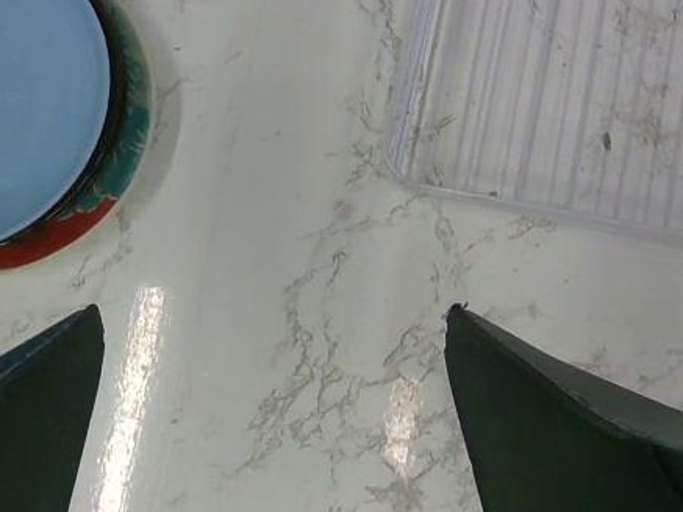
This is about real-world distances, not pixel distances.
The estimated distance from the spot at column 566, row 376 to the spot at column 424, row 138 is 31.7 cm.
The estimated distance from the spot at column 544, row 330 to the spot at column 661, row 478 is 33.8 cm.
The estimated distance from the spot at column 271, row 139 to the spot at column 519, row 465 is 32.4 cm.
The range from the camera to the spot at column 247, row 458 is 38.3 cm.
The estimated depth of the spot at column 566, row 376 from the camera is 10.5 cm.
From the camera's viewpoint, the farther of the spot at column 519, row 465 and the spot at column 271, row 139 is the spot at column 271, row 139.
